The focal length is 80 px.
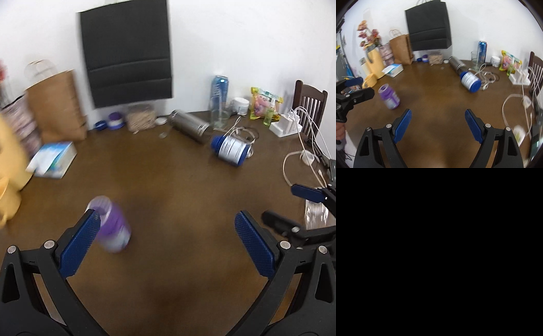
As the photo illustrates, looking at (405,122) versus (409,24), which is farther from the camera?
(409,24)

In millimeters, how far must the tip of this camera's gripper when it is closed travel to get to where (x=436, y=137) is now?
157

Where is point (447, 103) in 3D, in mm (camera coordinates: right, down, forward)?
(35, 64, 326)

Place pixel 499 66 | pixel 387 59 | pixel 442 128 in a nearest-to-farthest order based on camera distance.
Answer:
pixel 442 128
pixel 499 66
pixel 387 59

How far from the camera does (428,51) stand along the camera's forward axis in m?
0.627

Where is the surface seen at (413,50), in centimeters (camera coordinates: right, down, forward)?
(-18.8, -27.4, 52.0)

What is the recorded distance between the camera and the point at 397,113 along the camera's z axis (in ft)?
0.987

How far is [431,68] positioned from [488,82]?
15.14 inches

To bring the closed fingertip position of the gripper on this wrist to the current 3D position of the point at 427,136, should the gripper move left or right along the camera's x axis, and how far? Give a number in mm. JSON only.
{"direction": "left", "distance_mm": 36}

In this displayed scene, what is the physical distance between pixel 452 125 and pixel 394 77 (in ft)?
1.731

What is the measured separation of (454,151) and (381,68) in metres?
0.752

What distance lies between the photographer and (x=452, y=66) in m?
0.505

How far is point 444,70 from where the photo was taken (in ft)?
1.712

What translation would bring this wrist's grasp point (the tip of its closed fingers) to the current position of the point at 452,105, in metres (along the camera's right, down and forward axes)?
(0.055, 0.035, 0.185)

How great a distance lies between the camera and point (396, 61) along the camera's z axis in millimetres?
685

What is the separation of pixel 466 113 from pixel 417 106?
0.255m

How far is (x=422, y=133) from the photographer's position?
236 millimetres

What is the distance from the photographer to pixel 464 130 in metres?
0.229

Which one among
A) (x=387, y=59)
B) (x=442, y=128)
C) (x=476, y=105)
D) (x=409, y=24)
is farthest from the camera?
(x=387, y=59)

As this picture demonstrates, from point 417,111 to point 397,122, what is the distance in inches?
9.51

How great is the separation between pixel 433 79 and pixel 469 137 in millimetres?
348

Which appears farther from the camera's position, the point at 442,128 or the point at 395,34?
the point at 395,34

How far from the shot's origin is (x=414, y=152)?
183mm

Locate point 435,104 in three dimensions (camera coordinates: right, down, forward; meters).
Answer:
(-0.013, 0.071, 0.326)

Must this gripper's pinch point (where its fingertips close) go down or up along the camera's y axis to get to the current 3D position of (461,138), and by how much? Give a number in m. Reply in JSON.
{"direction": "down", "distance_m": 0.128}

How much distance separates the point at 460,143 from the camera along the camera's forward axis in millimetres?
197
